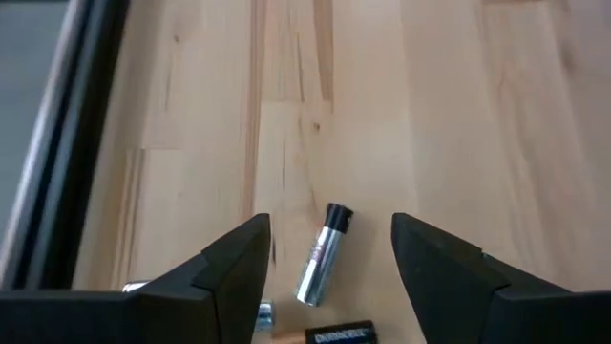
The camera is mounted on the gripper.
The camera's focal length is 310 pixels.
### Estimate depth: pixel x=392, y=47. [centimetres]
Depth: 18 centimetres.

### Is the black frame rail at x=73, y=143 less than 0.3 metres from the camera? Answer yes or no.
yes

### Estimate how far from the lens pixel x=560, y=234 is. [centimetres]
15 centimetres or so.

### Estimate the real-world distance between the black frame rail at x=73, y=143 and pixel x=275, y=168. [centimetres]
11 centimetres

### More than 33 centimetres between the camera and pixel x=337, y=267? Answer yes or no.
no

